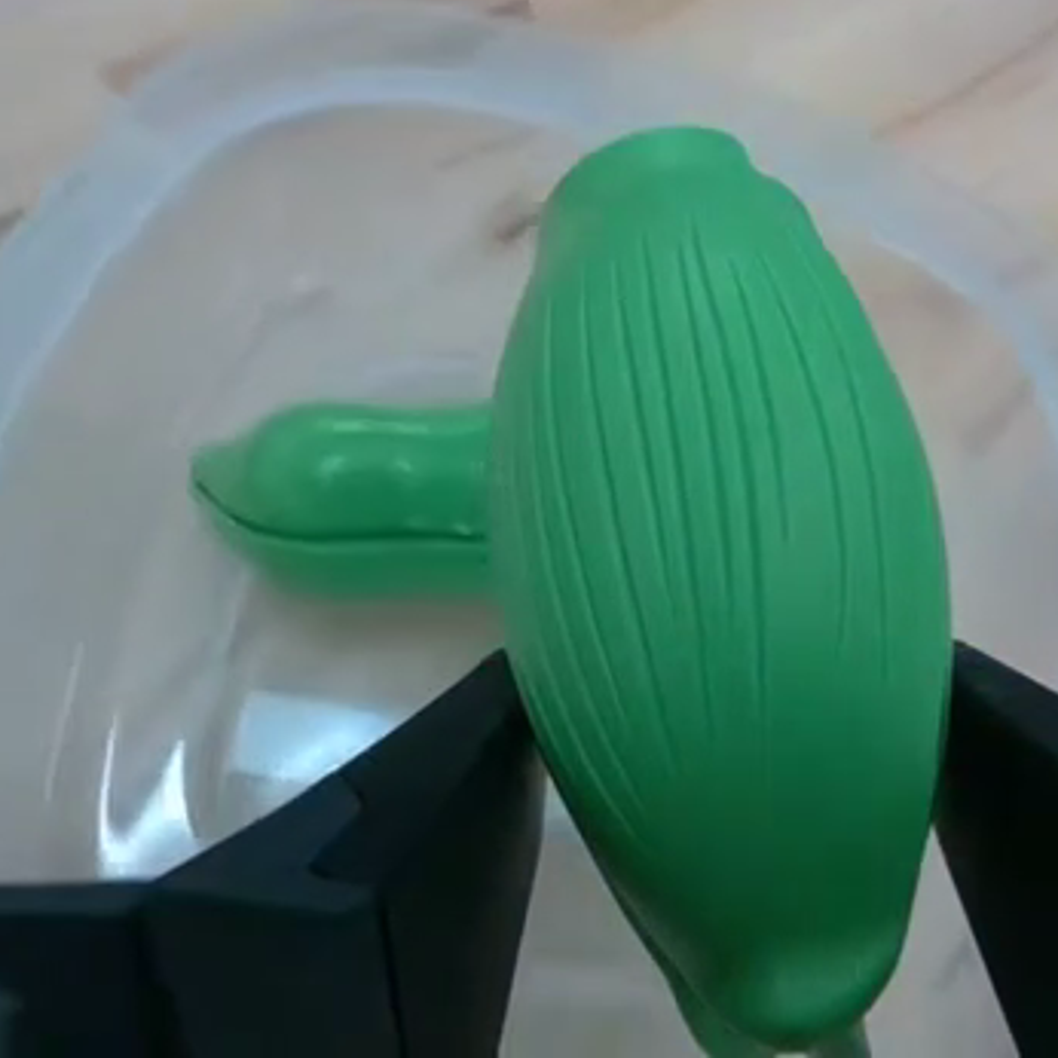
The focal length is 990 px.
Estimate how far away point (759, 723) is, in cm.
7.5
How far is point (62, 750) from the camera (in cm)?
14.8
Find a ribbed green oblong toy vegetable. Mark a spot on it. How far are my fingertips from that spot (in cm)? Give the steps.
Where the fingertips would meet: at (728, 691), depth ≈ 11.0 cm
Ribbed green oblong toy vegetable: at (720, 551), depth ≈ 7.6 cm
Ahead = object depth - fingertip depth = 7.6 - 11.0 = -3.4 cm
Right of the fingertips ≈ -0.4 cm
Down from the fingertips ≈ -1.6 cm
Total distance = √(ahead² + right² + down²) = √((-3.4)² + (-0.4)² + (-1.6)²) = 3.8 cm
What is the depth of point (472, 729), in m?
0.083
